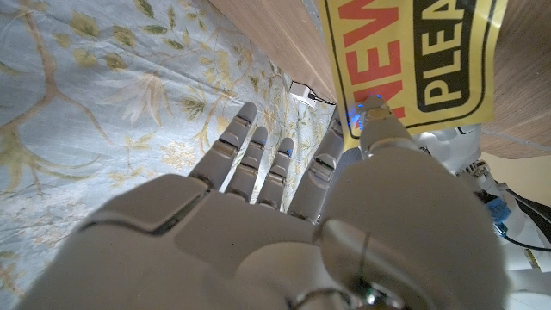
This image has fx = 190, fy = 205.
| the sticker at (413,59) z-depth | 4.7 inches |
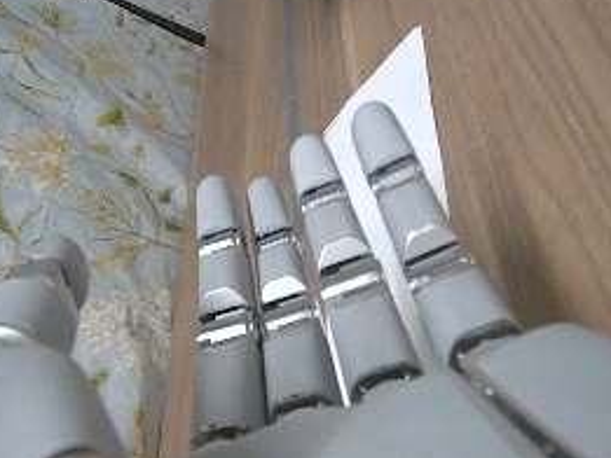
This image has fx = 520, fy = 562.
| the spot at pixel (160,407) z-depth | 20.7 inches |
